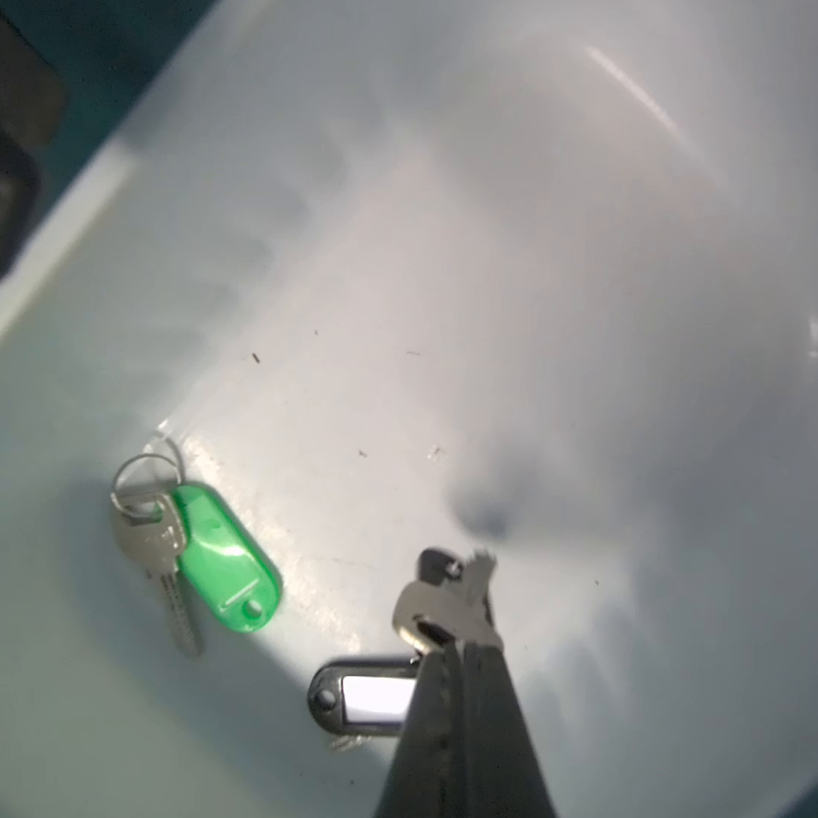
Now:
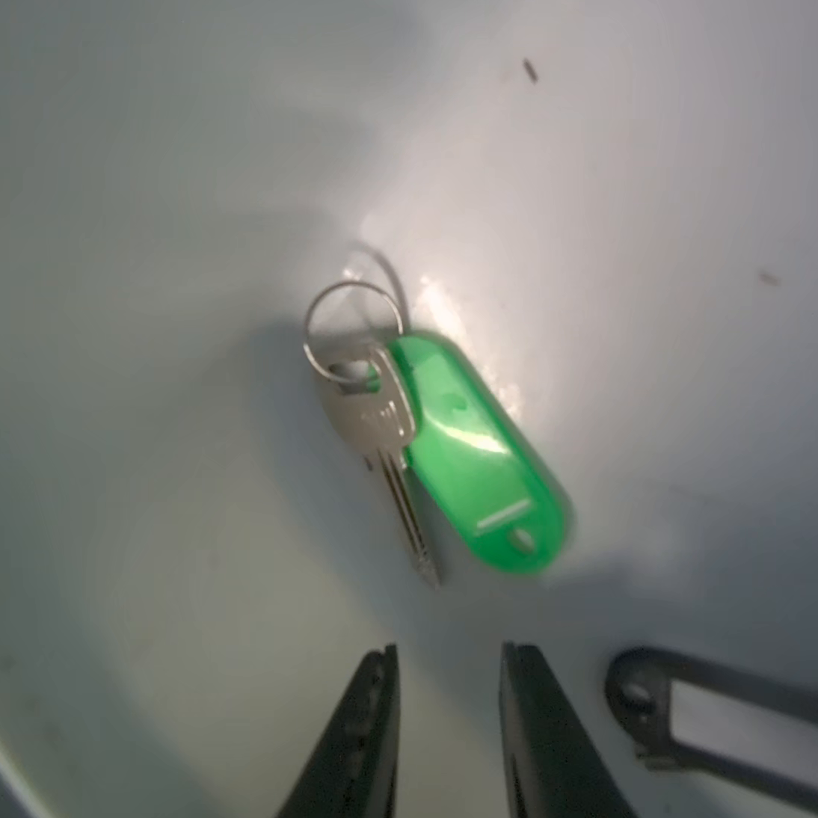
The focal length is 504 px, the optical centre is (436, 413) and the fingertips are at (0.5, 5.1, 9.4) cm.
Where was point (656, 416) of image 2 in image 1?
[324, 524]
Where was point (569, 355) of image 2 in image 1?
[278, 492]
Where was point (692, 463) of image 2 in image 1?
[342, 551]
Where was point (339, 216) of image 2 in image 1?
[144, 418]
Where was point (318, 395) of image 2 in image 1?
[112, 528]
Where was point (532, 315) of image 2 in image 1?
[258, 470]
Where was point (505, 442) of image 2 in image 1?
[243, 545]
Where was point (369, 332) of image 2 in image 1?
[157, 484]
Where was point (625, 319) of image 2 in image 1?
[305, 472]
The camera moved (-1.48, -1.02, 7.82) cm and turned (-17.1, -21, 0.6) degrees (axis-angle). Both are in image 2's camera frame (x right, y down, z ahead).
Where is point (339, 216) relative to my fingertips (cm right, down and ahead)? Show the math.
Match in image 1: (144, 418)
Lens distortion: small, but non-square pixels can throw off triangulation
Depth ~ 8.5 cm
Right of the camera ~ -1.6 cm
Down from the camera ~ -3.1 cm
From the fingertips = (right, down, depth) - fingertips = (-1.6, -3.1, 8.5) - (0.5, 5.1, 9.4) = (-2.1, -8.2, -0.9) cm
Between the fingers? no
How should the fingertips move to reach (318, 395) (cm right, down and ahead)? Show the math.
Match in image 1: (112, 528)
Lens distortion: small, but non-square pixels can throw off triangulation
Depth ~ 10.4 cm
Right of the camera = (x - centre x) * depth / focal length = (318 - 436) * 10.4 / 504 = -2.4 cm
Down from the camera = (y - centre y) * depth / focal length = (395 - 413) * 10.4 / 504 = -0.4 cm
From the fingertips = (right, down, depth) - fingertips = (-2.4, -0.4, 10.4) - (0.5, 5.1, 9.4) = (-2.9, -5.5, 1.0) cm
Between the fingers? no
